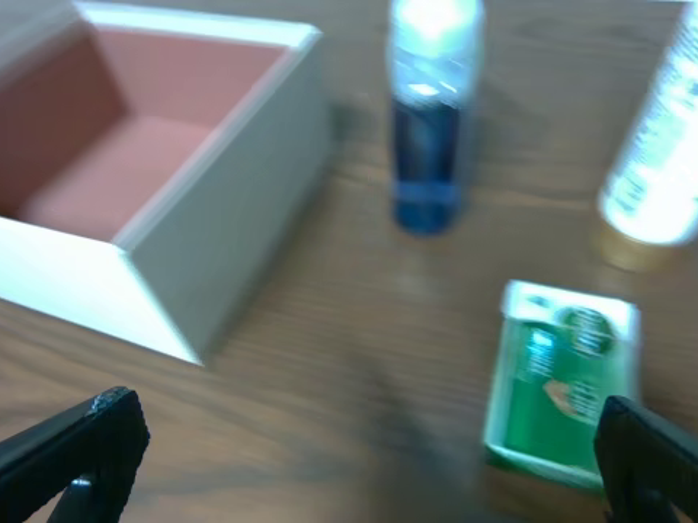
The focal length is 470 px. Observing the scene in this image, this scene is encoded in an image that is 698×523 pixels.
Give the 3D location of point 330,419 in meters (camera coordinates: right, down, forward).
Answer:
(-0.008, 0.075, 0.224)

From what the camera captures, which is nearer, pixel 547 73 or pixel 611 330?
pixel 611 330

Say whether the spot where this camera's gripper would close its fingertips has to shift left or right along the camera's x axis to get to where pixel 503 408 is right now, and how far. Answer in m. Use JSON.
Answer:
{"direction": "right", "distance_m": 0.062}

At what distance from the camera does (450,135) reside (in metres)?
0.24

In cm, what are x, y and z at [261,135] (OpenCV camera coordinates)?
(-4.6, -6.7, 25.1)

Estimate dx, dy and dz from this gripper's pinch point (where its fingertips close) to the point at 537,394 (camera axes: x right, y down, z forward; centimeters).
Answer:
(7.6, 2.1, 10.0)

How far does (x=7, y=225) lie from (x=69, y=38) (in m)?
0.21

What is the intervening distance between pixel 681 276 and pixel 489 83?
0.740ft

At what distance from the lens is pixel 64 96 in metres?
0.35

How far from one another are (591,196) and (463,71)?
0.14 m

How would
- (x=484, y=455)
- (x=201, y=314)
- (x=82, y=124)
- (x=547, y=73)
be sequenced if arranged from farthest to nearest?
(x=547, y=73), (x=82, y=124), (x=201, y=314), (x=484, y=455)

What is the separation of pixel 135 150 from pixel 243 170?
0.18 metres

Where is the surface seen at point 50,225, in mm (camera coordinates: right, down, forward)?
(-205, -25, 328)

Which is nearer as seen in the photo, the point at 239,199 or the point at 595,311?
the point at 595,311

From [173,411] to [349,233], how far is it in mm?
143

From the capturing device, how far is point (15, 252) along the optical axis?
0.711 ft

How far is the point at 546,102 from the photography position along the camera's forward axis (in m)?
0.38

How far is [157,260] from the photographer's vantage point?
0.20 m

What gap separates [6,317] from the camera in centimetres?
28.1

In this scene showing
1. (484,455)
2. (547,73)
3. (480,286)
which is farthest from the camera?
(547,73)

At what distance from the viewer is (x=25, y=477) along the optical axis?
0.07 metres

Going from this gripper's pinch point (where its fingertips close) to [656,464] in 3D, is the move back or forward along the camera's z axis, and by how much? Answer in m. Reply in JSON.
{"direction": "back", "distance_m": 0.022}

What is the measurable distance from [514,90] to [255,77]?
21.4 centimetres

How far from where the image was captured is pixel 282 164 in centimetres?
28.3

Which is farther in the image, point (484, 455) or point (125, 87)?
point (125, 87)

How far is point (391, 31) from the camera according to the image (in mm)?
478

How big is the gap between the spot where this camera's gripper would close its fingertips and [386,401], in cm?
13.7
